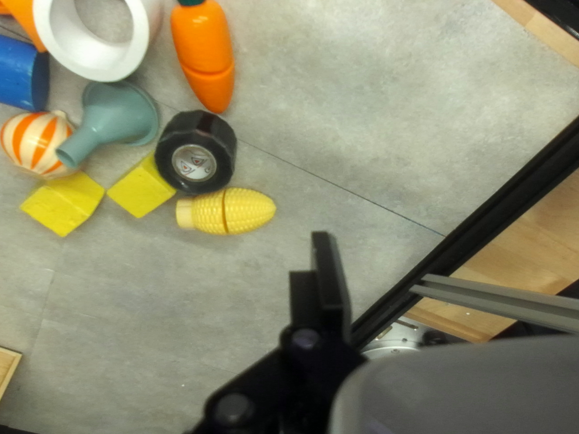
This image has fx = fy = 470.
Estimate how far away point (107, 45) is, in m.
0.296
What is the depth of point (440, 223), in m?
0.411
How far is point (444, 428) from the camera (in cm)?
6.9
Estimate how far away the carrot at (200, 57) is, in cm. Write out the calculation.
Actual span ≈ 3.3 cm
Edges: (179, 62), (232, 51)
Apparent span = √((232 - 179)² + (62 - 51)²) = 54 px
Depth = focal length × actual span / apparent span = 470 × 3.3 / 54 = 28.7 cm
